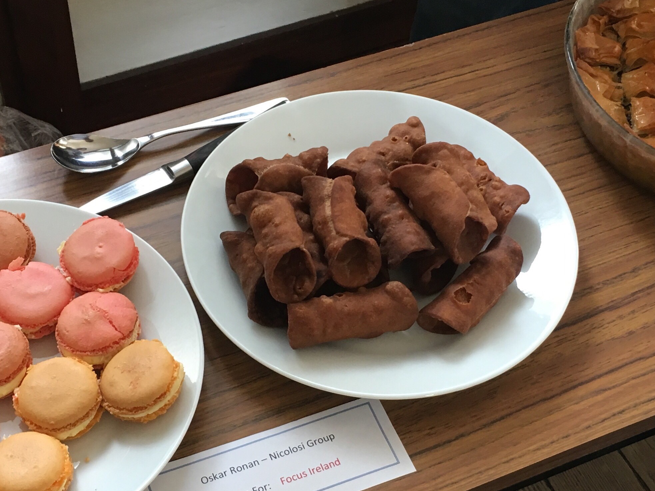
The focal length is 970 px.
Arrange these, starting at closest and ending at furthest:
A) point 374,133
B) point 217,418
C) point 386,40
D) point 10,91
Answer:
point 217,418, point 374,133, point 10,91, point 386,40

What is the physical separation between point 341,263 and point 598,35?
0.42 meters

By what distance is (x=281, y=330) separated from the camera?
793 millimetres

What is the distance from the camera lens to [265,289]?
30.7 inches

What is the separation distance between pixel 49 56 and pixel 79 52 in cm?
8

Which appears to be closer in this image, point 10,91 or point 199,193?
point 199,193

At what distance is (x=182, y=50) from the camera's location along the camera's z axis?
174 centimetres

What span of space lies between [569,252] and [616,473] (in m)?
0.76

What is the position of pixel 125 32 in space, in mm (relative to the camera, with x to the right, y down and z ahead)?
(-343, -360, 1657)

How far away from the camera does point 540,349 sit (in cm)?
84

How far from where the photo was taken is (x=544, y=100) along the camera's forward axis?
1.03 metres

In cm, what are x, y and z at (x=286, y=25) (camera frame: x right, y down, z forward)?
(-8, -40, 181)

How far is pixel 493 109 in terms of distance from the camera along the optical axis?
1.02m

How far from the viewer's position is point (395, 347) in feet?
2.61

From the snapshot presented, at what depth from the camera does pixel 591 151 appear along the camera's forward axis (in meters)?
1.00

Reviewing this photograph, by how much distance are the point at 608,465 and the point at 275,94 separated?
0.85m

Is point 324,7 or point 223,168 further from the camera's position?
point 324,7

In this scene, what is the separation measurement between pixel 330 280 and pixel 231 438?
150mm

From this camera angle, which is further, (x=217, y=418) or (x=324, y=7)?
(x=324, y=7)

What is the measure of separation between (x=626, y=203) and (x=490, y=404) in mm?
276

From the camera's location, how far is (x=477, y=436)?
2.57 feet

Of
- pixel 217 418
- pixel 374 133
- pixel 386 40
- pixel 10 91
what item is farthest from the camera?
pixel 386 40

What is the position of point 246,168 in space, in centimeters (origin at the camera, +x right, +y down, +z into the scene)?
(-7, -7, 83)
